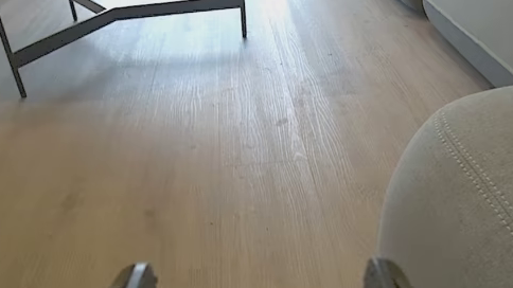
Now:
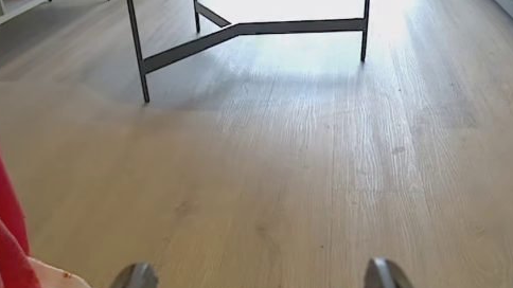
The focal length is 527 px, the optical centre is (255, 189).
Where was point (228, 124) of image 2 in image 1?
[111, 112]
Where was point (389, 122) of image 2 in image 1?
[272, 95]
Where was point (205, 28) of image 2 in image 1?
[81, 15]
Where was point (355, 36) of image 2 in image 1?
[234, 13]
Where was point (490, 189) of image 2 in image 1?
[368, 148]
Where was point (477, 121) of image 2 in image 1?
[354, 86]
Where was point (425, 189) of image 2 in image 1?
[308, 155]
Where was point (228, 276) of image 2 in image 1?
[119, 265]
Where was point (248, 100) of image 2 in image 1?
[131, 85]
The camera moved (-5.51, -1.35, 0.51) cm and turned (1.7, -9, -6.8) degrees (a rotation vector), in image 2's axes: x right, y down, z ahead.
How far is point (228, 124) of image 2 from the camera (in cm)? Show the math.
Same point in image 1: (111, 112)
Lens distortion: small
With the camera's turn undone = (111, 112) rotated by (-1.7, 9, 6.8) degrees = (206, 119)
Disparity in x = 206 − 228 = -22 px
Pixels from centre = 206 − 255 = -49 px
Depth = (focal length × move right − pixels from centre × move ahead) / disparity = (527 × (-5.51) − (-49) × 0.51) / (-22) = (-2903.77 − (-24.99)) / (-22) = -2878.78 / (-22) = 130.9 cm
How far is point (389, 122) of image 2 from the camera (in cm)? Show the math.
Same point in image 1: (272, 95)
Lens distortion: small
With the camera's turn undone = (272, 95) rotated by (-1.7, 9, 6.8) degrees = (366, 117)
Disparity in x = 366 − 389 = -23 px
Pixels from centre = 366 − 255 = 111 px
Depth = (focal length × move right − pixels from centre × move ahead) / disparity = (527 × (-5.51) − 111 × 0.51) / (-23) = (-2903.77 − 56.61) / (-23) = -2960.38 / (-23) = 128.7 cm
